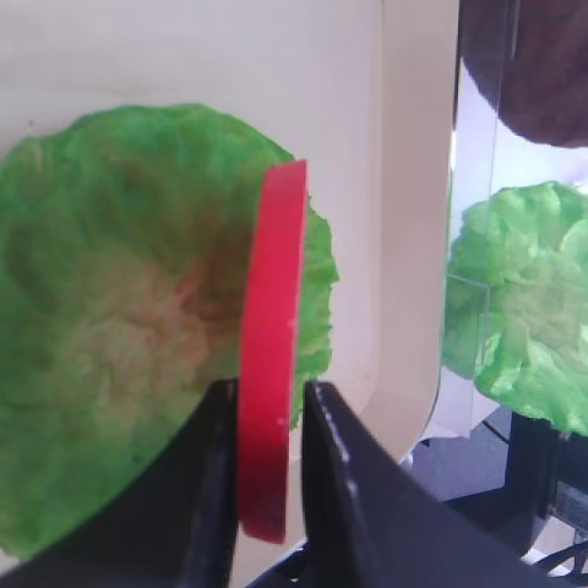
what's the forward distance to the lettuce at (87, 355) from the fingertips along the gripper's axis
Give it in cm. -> 2.2 cm
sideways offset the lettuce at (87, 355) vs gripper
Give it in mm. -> left 44 mm
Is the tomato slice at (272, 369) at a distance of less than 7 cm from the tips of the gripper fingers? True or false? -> true
